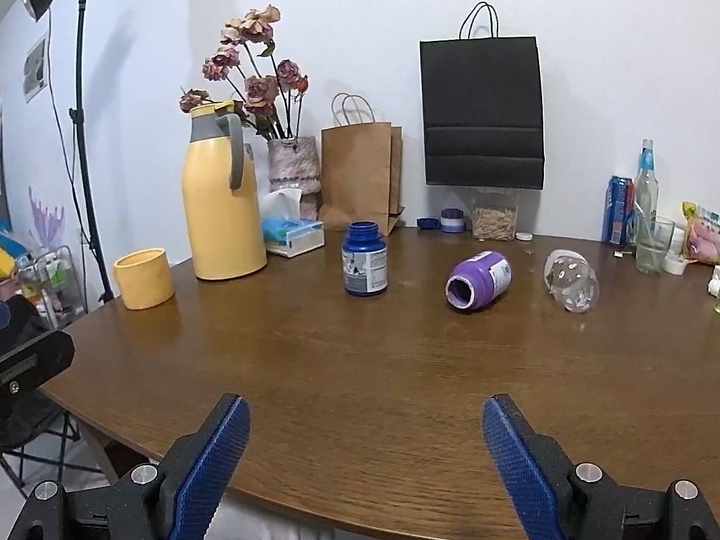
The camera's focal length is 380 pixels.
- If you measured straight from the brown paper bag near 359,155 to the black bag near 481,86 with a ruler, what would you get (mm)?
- 326 millimeters
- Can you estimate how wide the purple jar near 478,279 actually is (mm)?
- 63 millimeters
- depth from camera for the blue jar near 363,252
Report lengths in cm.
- 50.8 centimeters
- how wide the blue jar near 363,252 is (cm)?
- 6.1 centimeters
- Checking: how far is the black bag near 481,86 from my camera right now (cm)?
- 64.0 centimeters
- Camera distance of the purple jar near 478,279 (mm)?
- 446 millimeters
